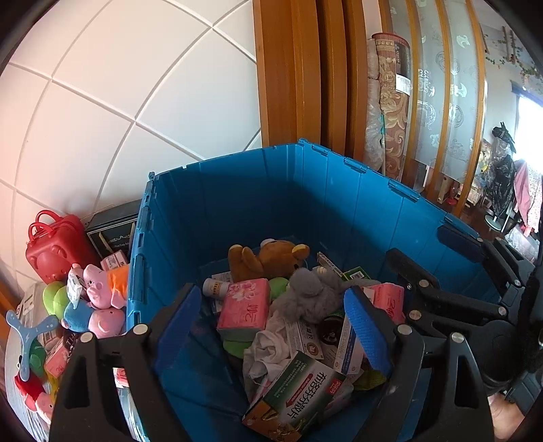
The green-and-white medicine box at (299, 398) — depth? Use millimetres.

208 mm

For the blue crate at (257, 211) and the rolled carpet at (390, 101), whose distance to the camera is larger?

The rolled carpet

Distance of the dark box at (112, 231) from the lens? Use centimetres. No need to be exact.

49 cm

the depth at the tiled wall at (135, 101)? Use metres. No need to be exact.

0.45 m

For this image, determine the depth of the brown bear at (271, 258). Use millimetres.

457 mm

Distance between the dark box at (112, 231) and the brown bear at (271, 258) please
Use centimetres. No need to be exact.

48 cm

